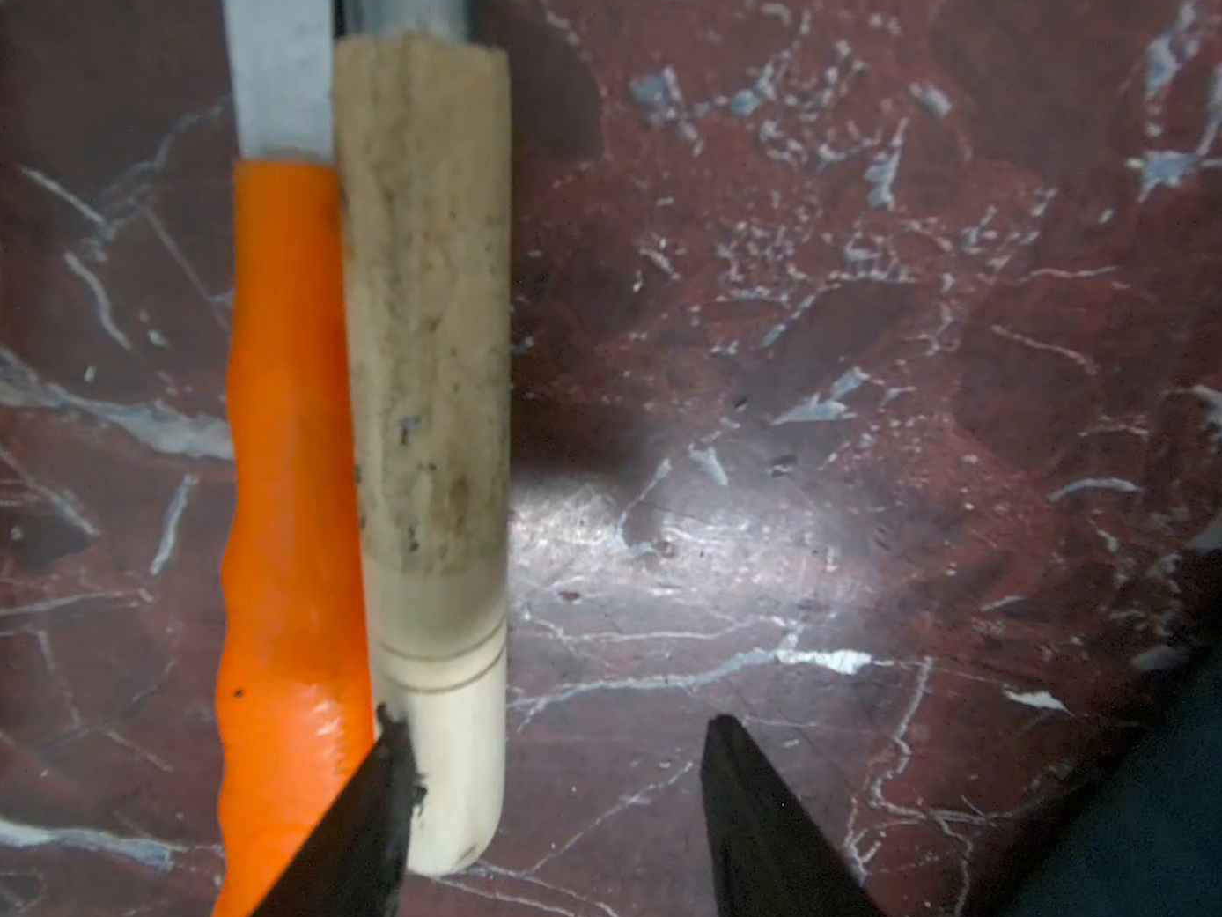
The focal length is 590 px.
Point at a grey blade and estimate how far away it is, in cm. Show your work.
Position in the image: (295, 46)
Opposite edges: (224, 21), (333, 19)
Apparent size = √((333 - 224)² + (21 - 19)²) = 109 px
Actual size ≈ 1.4 cm
Depth = focal length · actual size / apparent size = 590 · 1.4 / 109 = 7.6 cm
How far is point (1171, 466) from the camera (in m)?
0.113
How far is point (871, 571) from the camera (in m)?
0.118
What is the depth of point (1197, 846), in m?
0.113
